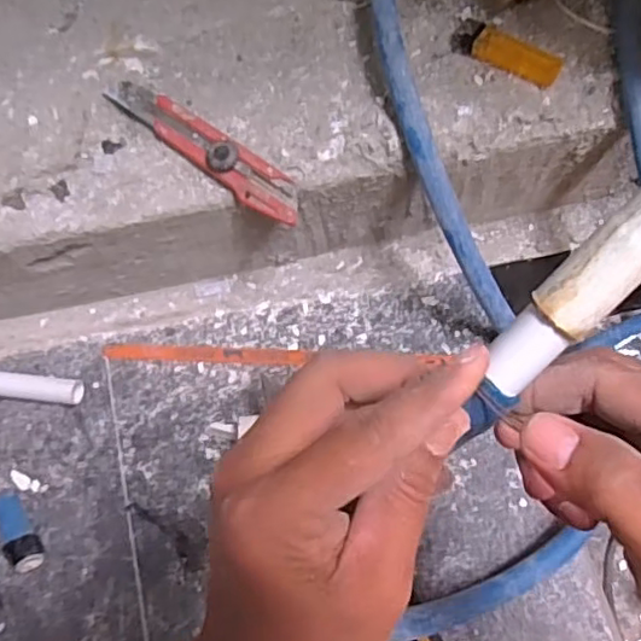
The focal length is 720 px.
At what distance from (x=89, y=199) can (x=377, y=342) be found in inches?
9.84

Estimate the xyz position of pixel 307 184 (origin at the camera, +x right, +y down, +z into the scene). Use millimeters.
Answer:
(-9, -100, 519)

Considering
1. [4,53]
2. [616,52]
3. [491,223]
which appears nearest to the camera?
[616,52]

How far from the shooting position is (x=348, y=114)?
0.515 m

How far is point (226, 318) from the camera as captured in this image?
2.057 ft

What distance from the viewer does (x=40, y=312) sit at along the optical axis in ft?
2.086

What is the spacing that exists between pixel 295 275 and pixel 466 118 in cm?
20.8

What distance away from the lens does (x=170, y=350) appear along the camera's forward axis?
2.045 feet

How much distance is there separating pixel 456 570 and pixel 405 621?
0.099 metres

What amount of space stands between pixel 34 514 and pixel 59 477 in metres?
0.031

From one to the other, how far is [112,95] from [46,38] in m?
0.080

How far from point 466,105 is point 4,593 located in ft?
1.628

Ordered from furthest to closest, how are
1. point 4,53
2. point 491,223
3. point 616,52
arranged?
point 491,223 > point 4,53 > point 616,52

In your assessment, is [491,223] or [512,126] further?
[491,223]

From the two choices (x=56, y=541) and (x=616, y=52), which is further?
(x=56, y=541)

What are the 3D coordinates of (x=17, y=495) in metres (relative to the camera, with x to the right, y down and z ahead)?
(-0.234, 0.135, 0.594)

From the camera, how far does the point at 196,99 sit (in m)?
0.541

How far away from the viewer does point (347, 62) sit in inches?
21.16

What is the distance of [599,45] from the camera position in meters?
0.505

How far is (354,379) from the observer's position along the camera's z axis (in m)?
0.264

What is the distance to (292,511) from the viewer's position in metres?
0.230

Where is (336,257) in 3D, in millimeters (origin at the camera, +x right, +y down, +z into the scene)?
(15, -55, 624)

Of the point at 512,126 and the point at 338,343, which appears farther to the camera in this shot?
the point at 338,343
